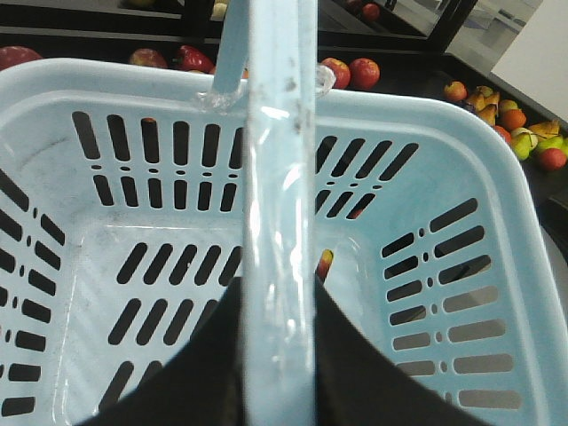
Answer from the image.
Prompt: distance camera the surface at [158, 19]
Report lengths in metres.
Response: Maybe 1.007 metres.

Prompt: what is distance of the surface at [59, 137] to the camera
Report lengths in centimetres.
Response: 23.1 centimetres, roughly.

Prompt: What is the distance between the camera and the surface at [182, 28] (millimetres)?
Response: 1016 millimetres from the camera.

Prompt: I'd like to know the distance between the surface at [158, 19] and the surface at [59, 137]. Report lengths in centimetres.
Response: About 87.4 centimetres apart.

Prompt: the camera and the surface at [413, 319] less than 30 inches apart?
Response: Yes

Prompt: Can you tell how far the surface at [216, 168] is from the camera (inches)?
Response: Maybe 11.0 inches.

